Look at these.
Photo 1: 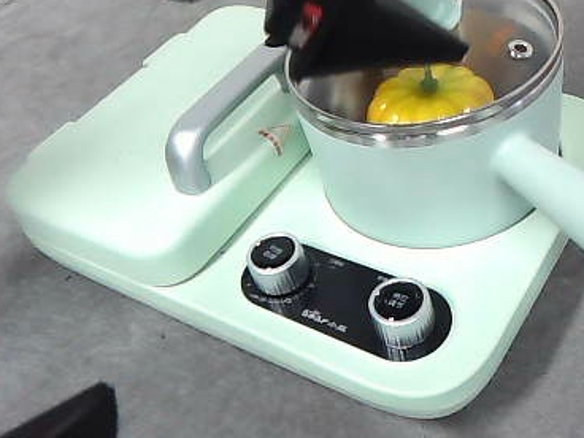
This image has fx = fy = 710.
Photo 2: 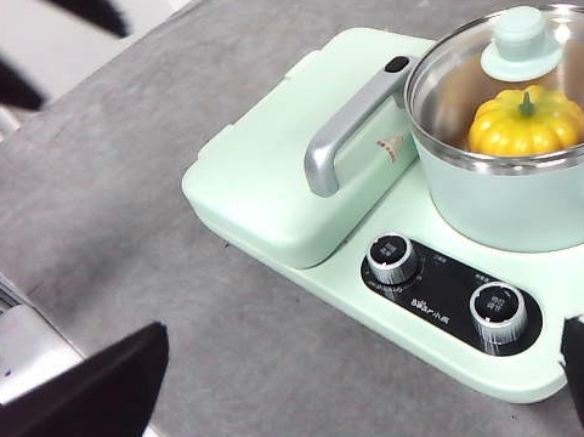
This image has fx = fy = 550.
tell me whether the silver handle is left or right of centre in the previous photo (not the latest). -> left
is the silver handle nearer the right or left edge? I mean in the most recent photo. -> right
